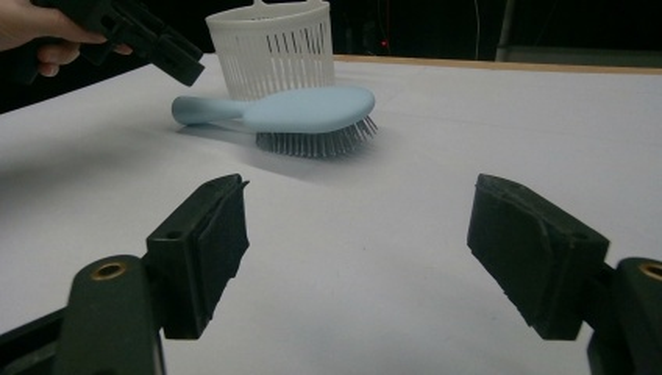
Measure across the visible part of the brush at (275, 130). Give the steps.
Real size ≈ 5.1 cm
Edges: (272, 93), (277, 152)
Apparent size = √((277 − 272)² + (152 − 93)²) = 59 px
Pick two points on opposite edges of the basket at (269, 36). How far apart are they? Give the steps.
Real size ≈ 11.6 cm
Edges: (219, 56), (330, 35)
Apparent size = √((330 − 219)² + (56 − 35)²) = 113 px
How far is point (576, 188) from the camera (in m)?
0.21
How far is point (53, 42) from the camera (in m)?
0.26
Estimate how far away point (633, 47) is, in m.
1.26
